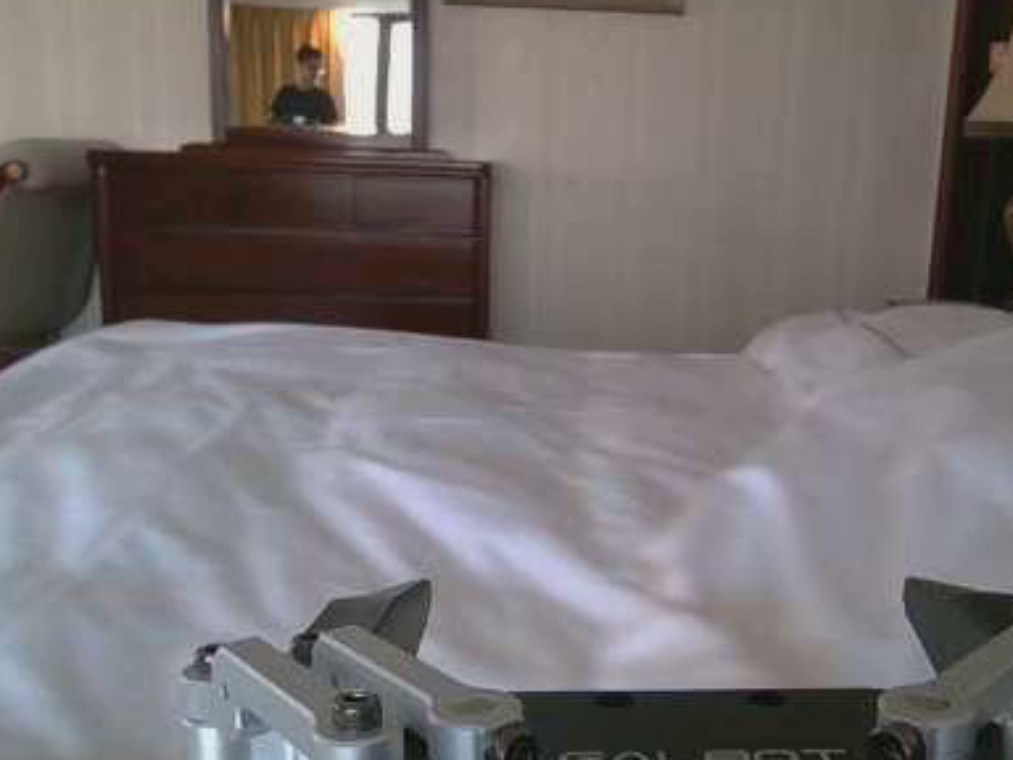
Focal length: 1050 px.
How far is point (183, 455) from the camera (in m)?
0.997
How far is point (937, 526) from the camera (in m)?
0.535
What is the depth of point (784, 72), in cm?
354.4
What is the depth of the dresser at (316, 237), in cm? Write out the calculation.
Physical size ~ 113.5 cm
Endpoints: (95, 228), (485, 245)
Size in the image = sqrt((485 - 95)**2 + (245 - 228)**2) = 390 px
Distance from the camera = focal length * physical size / size in the image = 1050 * 113.5 / 390 = 305.6 cm
